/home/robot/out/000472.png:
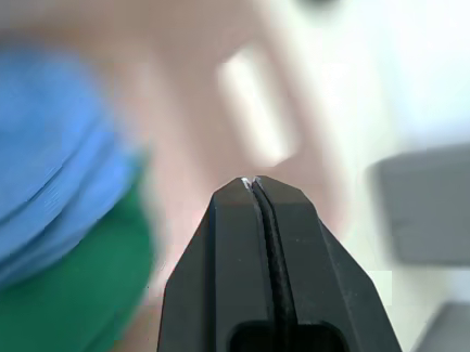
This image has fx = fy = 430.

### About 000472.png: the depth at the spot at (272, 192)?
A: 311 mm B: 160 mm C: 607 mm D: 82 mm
D

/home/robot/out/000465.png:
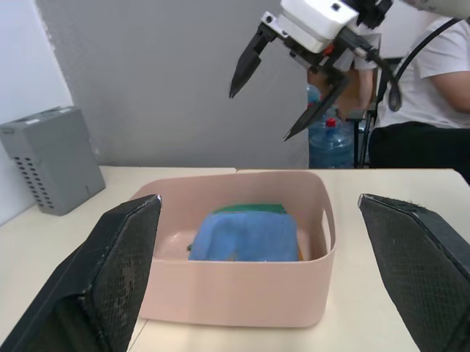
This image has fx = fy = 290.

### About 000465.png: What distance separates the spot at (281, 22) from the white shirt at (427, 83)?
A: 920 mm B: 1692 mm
A

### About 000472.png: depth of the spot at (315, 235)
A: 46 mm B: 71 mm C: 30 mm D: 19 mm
B

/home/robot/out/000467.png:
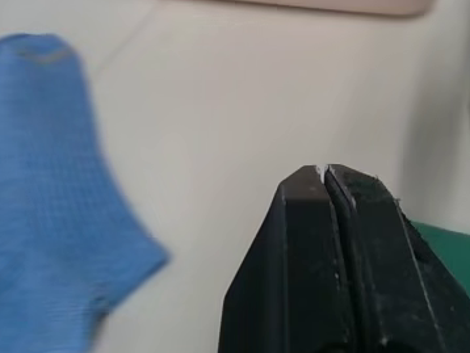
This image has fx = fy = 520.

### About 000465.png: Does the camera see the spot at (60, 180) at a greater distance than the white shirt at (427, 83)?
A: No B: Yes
A

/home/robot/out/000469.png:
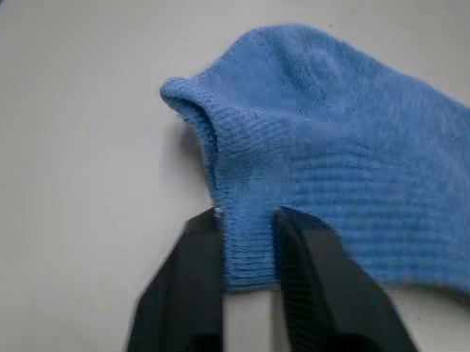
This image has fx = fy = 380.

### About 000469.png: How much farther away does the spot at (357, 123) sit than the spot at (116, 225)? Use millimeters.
27 mm

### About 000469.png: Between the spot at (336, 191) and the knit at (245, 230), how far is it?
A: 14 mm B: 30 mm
B

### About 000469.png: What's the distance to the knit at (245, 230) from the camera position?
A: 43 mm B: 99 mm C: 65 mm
B

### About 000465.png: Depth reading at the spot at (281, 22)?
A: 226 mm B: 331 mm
A

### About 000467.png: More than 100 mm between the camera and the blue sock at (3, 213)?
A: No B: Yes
B

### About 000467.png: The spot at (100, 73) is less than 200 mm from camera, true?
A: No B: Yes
A

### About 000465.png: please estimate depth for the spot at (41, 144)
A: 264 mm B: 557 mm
B

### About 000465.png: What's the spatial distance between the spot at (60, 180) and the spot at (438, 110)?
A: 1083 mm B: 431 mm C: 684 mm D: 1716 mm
A

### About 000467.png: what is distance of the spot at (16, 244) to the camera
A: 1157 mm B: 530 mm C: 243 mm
C

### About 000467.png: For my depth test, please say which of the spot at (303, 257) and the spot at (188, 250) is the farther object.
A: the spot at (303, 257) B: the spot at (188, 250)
B

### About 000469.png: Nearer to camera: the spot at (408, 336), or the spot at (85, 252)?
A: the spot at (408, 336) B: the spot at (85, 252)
A

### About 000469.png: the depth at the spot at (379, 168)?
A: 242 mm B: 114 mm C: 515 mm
B

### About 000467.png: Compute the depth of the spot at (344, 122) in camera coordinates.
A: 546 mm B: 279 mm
B

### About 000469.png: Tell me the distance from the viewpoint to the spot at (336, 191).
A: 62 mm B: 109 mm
B

